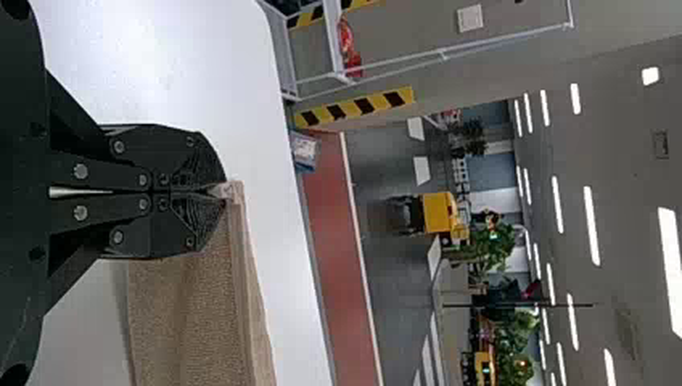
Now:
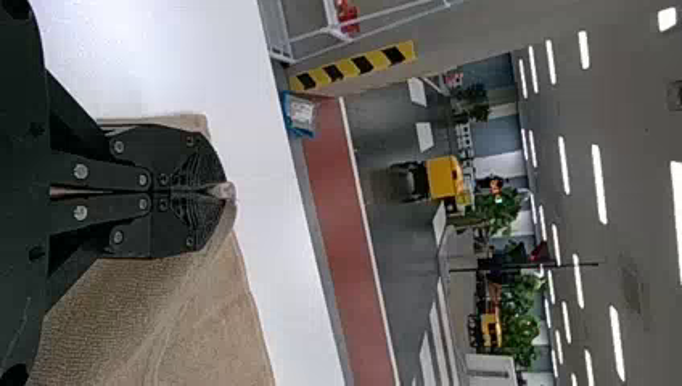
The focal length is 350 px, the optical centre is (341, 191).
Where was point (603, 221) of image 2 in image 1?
[596, 262]
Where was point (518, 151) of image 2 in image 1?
[513, 188]
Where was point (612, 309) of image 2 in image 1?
[606, 354]
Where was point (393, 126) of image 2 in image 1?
[391, 161]
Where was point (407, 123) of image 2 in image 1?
[405, 158]
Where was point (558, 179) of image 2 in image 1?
[552, 218]
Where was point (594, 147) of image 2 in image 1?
[586, 189]
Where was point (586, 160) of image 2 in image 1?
[579, 201]
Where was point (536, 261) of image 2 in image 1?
[530, 299]
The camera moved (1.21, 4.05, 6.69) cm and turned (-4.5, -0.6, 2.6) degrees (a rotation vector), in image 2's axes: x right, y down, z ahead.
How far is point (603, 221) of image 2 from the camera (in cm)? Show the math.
Same point in image 1: (596, 262)
Lens distortion: small
With the camera's turn undone = (596, 262) rotated by (4.5, 0.6, -2.6) degrees = (601, 223)
Parallax in x = 601 - 603 = -2 px, too small to triangulate
Depth by eye ≈ 533.0 cm
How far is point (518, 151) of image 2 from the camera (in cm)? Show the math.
Same point in image 1: (513, 188)
Lens distortion: small
With the camera's turn undone = (513, 188) rotated by (4.5, 0.6, -2.6) degrees = (517, 152)
Parallax in x = 517 - 518 = -1 px, too small to triangulate
Depth by eye ≈ 1277.6 cm
